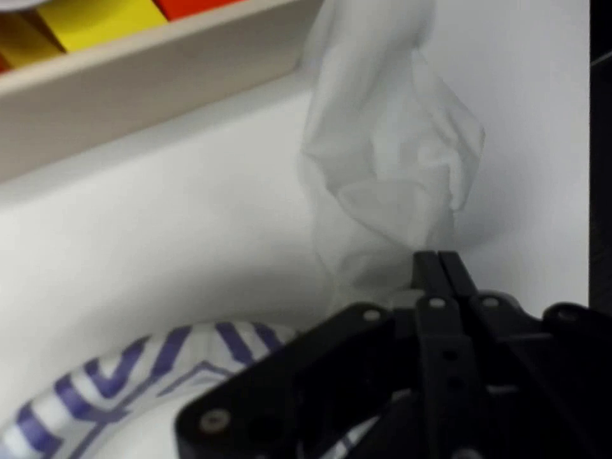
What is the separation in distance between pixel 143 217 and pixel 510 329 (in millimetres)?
129

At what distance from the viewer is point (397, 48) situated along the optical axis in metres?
0.189

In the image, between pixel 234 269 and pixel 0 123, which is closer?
pixel 0 123

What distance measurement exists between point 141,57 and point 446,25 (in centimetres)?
14.4

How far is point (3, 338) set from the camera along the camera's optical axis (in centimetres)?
16.2

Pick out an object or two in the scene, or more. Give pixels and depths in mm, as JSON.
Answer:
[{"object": "patterned bowl", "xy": [148, 370], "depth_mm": 144}, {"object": "white napkin", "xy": [394, 146], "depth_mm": 181}]

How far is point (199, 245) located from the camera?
177 mm

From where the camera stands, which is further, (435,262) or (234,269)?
(234,269)

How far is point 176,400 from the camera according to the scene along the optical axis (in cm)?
16.8

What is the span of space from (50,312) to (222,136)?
0.278ft

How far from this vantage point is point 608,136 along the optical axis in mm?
1140

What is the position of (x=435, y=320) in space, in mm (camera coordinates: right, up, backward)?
(33, -23, -117)

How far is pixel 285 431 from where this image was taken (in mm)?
87

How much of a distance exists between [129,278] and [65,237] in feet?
0.082

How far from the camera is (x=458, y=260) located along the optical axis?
0.154 meters

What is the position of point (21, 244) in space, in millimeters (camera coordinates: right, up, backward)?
(-94, -5, -166)

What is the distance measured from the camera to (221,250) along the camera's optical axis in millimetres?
179

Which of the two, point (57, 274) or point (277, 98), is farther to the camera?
point (277, 98)
